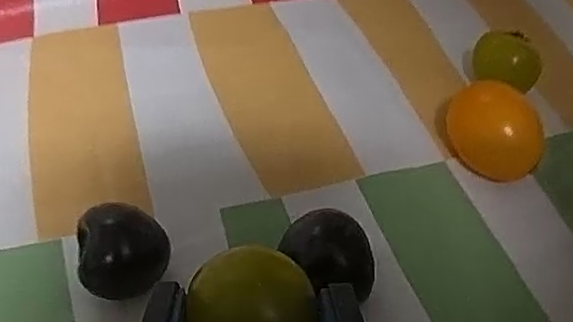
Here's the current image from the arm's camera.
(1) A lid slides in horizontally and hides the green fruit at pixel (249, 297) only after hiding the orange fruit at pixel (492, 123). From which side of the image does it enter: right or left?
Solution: Right
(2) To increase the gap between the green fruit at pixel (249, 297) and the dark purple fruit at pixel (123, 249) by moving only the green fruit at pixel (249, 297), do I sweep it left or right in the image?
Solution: Right
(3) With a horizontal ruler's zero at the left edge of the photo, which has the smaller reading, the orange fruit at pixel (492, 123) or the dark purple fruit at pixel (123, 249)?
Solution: The dark purple fruit
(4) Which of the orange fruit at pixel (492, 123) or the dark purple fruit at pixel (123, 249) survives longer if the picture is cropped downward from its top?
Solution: The dark purple fruit
